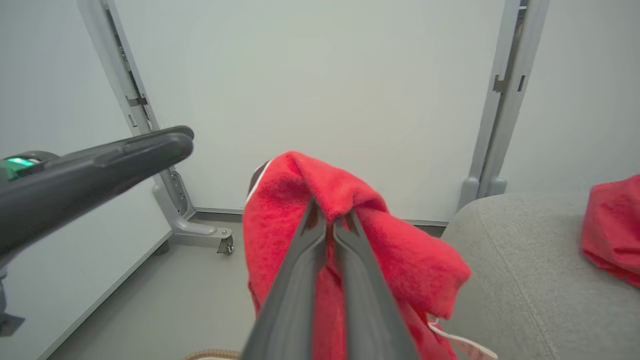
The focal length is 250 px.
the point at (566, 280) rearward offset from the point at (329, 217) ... 163 mm
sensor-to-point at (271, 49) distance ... 609 mm
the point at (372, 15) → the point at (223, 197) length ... 722 mm
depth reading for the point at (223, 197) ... 883 mm
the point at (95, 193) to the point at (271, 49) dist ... 612 mm
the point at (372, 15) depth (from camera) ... 536 mm
